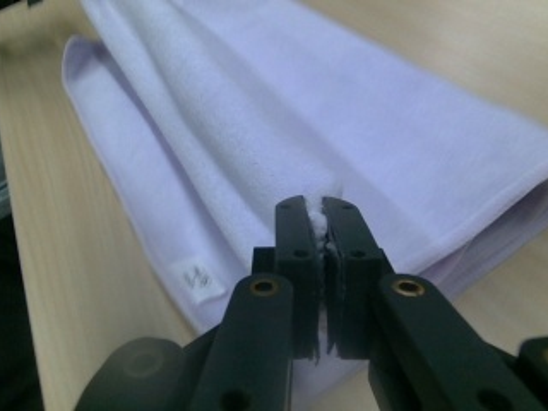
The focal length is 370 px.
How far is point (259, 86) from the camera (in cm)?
24.6
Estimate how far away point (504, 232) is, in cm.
16.8
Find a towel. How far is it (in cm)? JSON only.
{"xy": [247, 107], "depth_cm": 18.3}
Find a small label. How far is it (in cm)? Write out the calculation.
Position in the image: (204, 286)
Opposite edges: (186, 288), (209, 271)
Size in pixels = √((209 − 186)² + (288 − 271)²) = 29 px
Real size ≈ 1.4 cm
Depth = focal length × real size ÷ size in pixels = 370 × 1.4 ÷ 29 = 17.9 cm
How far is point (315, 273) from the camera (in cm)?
7.9
